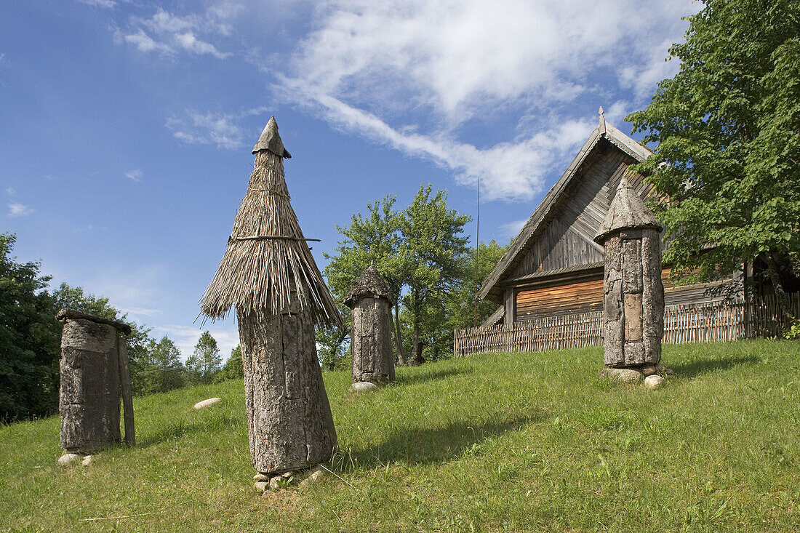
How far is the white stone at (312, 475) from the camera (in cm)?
542.6
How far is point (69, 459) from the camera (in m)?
7.996
